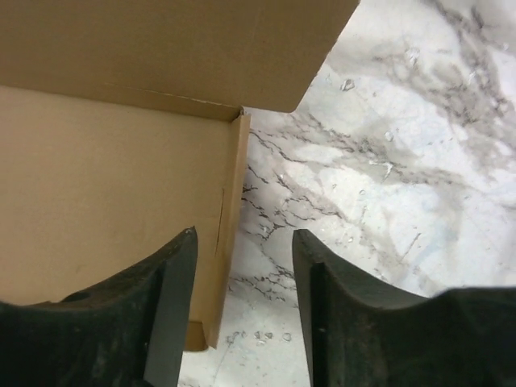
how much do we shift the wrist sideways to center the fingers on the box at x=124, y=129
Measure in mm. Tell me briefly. Looks like 74 mm to the left.
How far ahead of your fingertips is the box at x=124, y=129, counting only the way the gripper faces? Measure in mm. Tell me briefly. Close to 72 mm.
